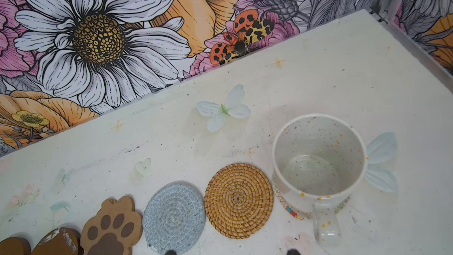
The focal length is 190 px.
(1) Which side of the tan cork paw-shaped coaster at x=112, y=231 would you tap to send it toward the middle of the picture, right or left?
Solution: Left.
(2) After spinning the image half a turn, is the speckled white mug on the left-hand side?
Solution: Yes.
